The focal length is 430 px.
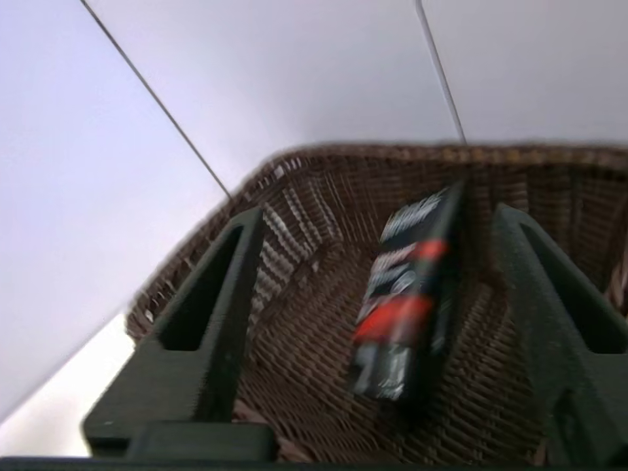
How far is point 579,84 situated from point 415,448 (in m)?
0.204

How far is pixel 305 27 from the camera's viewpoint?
0.275 meters

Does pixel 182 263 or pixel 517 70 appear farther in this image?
pixel 182 263

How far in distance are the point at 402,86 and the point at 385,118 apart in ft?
0.102

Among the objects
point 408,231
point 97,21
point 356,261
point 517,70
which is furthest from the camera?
point 97,21

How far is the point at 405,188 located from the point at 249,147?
0.717 feet

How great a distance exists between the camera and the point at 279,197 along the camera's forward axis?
37.4cm

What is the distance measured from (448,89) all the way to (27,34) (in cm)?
40.3

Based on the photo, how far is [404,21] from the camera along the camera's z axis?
0.222 meters

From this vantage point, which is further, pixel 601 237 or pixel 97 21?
pixel 97 21

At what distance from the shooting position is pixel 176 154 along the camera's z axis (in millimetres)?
537

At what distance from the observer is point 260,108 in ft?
1.255

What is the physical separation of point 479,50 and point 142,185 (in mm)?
430

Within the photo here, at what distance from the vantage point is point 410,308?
9.52 inches

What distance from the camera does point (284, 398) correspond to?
0.284m

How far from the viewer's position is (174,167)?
1.776ft

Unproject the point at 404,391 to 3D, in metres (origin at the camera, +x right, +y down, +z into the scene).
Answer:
(0.049, 0.084, 0.225)

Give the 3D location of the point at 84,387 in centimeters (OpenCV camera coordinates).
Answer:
(-24.5, 16.3, 46.6)

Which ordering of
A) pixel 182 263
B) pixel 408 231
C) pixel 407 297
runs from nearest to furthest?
pixel 407 297 < pixel 408 231 < pixel 182 263

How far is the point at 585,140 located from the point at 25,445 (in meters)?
0.548

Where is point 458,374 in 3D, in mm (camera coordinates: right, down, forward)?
(88, 85, 253)

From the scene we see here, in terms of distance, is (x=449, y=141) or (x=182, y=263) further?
(x=182, y=263)

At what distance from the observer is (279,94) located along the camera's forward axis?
34.8 centimetres
